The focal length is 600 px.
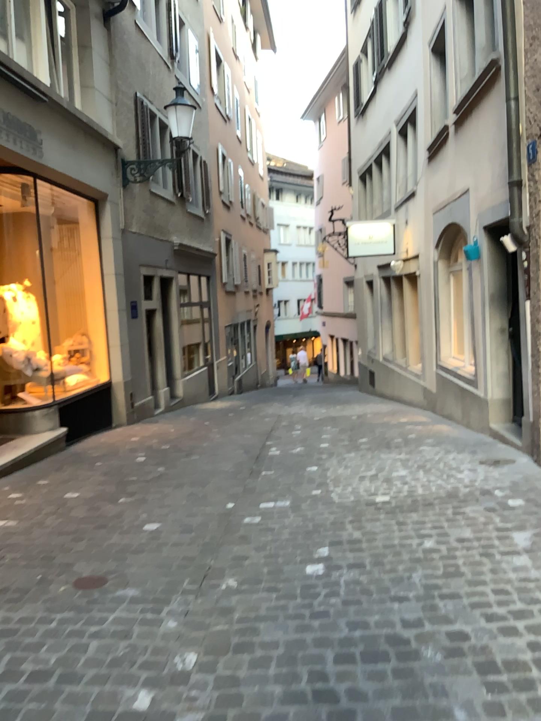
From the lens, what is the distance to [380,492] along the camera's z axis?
443cm

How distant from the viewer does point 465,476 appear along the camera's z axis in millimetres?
4621

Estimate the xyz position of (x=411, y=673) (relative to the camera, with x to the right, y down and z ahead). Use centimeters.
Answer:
(52, 117, 219)

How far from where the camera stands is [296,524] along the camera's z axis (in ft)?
12.9

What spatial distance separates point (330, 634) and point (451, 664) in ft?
1.64

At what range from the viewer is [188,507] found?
441 centimetres

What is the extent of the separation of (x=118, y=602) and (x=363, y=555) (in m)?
1.31

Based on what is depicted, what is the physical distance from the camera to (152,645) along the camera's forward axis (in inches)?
97.9

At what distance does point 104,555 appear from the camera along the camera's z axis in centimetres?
348

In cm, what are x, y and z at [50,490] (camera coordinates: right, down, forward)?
(-178, 112, 491)

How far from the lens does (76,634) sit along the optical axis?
2584mm

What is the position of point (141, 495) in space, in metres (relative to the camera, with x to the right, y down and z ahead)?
(-1.01, 1.13, 4.72)

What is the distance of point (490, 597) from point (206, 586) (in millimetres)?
1362

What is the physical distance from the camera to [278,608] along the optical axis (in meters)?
2.75

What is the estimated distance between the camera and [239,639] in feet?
8.20
